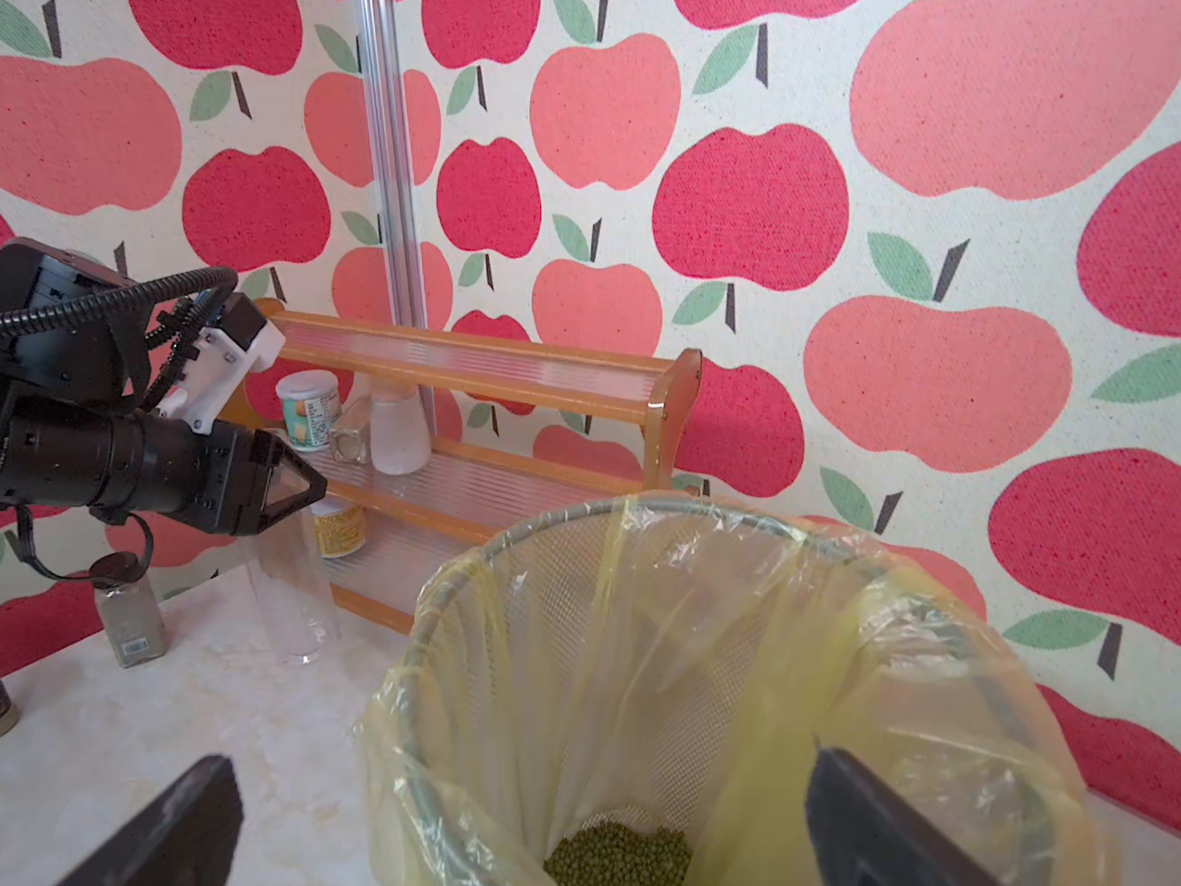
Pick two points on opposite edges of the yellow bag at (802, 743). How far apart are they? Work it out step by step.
True span ≈ 23.7 cm
Edges: (363, 758), (1059, 735)
Apparent span = √((1059 − 363)² + (758 − 735)²) = 696 px
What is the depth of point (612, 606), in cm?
34.6
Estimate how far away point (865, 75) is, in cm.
47.2
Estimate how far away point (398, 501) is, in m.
0.578
